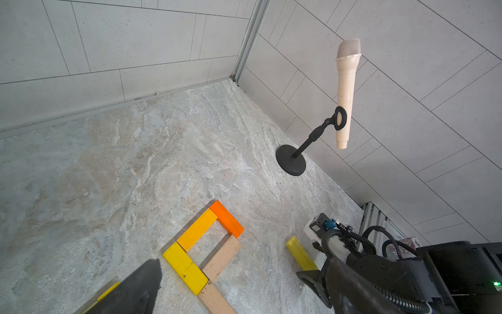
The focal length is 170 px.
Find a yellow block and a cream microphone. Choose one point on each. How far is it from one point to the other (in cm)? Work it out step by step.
Yellow block: at (180, 261), depth ≈ 31.5 cm
Cream microphone: at (349, 49), depth ≈ 36.8 cm
Difference in the image plane ≈ 51.3 cm
Depth difference = 36.8 - 31.5 = 5.3 cm
Straight-line distance = √(difference in the image plane² + depth difference²) = √(51.3² + 5.3²) = 51.6 cm
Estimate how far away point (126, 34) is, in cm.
38.1
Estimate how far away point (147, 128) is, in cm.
44.6
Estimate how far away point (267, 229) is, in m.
0.431
